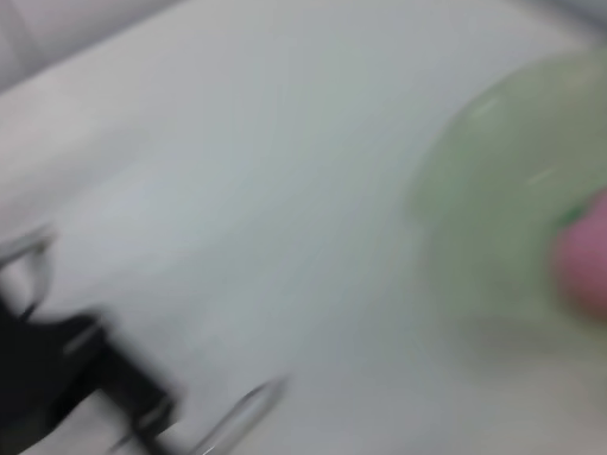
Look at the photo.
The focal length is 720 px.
**Question:** What's the depth to pixel <187, 102>? Roughly is fine.
**Answer:** 600 mm

**Question:** What's the camera depth reading for pixel <96, 11>? Roughly is fine.
**Answer:** 709 mm

**Question:** Do you think pixel <526, 320> or pixel <345, 191> is closer to the camera?
**Answer:** pixel <526, 320>

**Question:** What's the z-distance of pixel <318, 304> from the camera? Roughly is fine.
**Answer:** 418 mm

**Question:** Is pixel <221, 454> less than 150 mm away from where the picture was taken? Reply YES or NO.
**Answer:** NO

